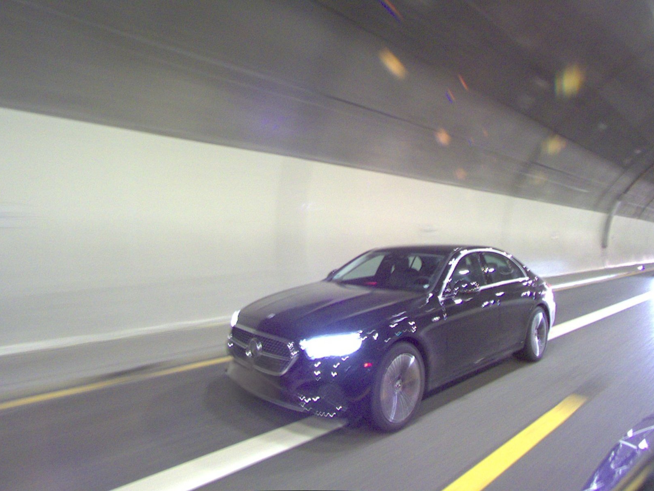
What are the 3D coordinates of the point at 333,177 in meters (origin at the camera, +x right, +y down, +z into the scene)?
(0.13, -1.43, 8.87)

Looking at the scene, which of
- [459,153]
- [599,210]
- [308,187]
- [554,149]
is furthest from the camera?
[599,210]

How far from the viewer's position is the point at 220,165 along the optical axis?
7.02 meters

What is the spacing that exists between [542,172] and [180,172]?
545 inches

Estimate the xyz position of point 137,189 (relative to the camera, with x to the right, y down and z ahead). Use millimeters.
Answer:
(-2953, -840, 6150)

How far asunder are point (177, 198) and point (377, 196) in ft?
16.5

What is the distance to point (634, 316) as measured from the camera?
28.4 ft

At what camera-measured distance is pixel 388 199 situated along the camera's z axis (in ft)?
33.8

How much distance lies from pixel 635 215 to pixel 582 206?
1053 cm

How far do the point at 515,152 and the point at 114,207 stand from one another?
12.1 metres

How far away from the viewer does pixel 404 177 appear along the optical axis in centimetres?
1045

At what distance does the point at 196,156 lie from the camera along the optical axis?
21.8 ft

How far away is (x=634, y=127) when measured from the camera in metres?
17.2

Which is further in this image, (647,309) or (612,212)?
(612,212)

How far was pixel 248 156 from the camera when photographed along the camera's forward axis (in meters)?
7.32

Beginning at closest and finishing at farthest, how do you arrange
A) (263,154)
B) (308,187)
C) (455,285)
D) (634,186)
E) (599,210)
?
(455,285) → (263,154) → (308,187) → (599,210) → (634,186)

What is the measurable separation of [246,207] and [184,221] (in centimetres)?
123

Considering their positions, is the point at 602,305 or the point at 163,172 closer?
the point at 163,172

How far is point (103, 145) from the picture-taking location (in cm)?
569

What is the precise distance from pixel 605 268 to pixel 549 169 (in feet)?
30.9

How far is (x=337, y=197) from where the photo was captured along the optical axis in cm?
906

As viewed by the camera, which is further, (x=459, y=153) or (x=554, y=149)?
(x=554, y=149)

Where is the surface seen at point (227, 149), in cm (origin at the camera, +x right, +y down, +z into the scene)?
(-176, -161, 700)
